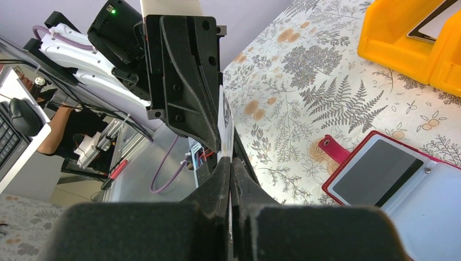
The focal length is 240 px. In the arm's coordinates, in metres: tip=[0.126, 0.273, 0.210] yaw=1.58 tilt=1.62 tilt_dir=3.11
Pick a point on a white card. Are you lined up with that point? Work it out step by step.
White card: at (226, 128)
Going straight down, the gripper lands at: (353, 244)
Offset right in the picture ≈ -0.007 m
Offset up in the picture ≈ 0.035 m
Picture right, in the arm's axes = (cos(yaw), sin(yaw)) = (cos(1.58), sin(1.58)) = (-0.009, 1.000)
Picture up, in the arm's axes = (-sin(yaw), cos(yaw)) = (-1.000, -0.009)
Move = offset right * picture right + offset up * picture up = -0.007 * (-0.009, 1.000) + 0.035 * (-1.000, -0.009) = (-0.035, -0.007) m
Goal = tip + move = (0.126, 0.273) + (-0.035, -0.007) = (0.091, 0.266) m
Length of the move = sqrt((-0.035)^2 + (-0.007)^2) = 0.036 m
Lined up (within 0.02 m)? 0.036 >= 0.02, so no
